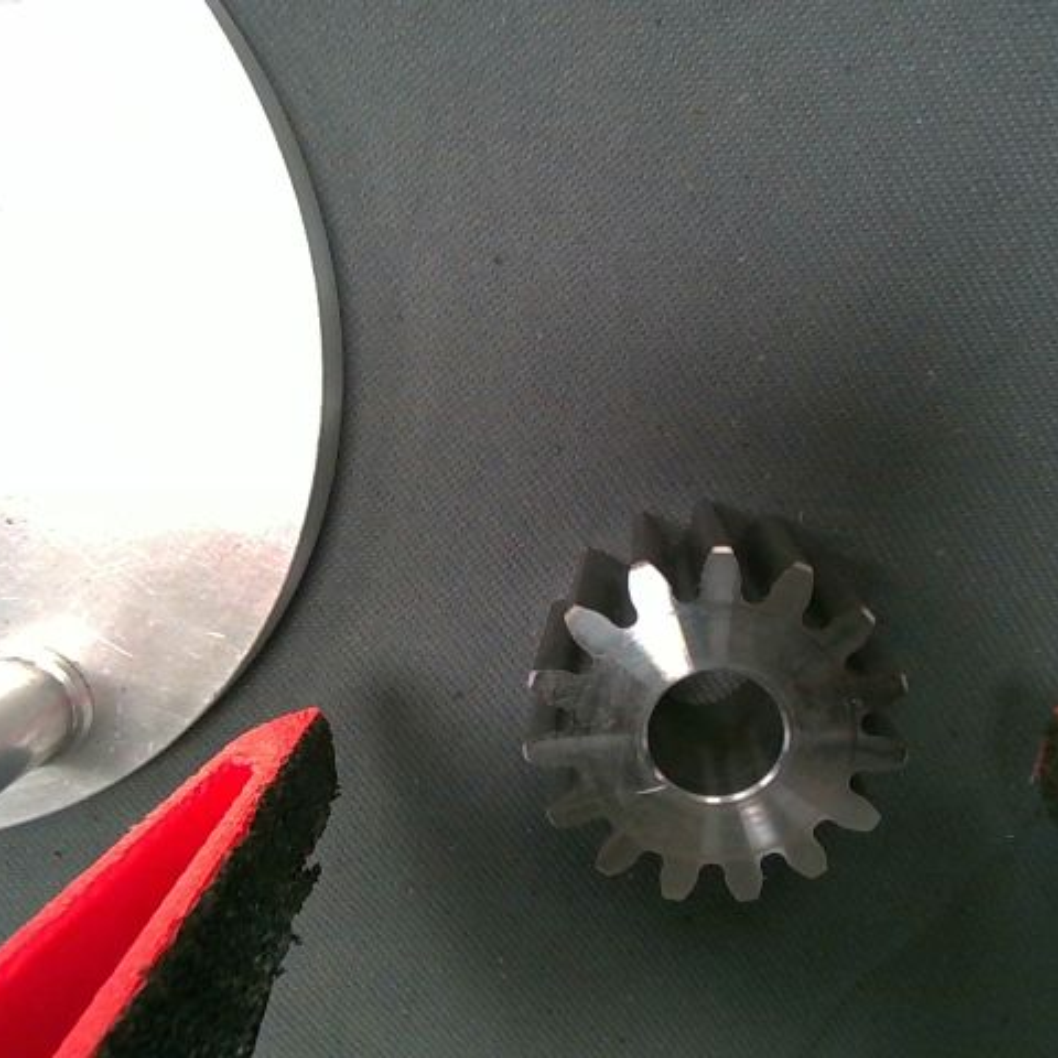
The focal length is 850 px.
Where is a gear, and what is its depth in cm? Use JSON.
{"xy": [708, 699], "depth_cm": 10.3}
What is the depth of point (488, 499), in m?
0.111
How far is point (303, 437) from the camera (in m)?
0.103
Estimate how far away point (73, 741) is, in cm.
11.1
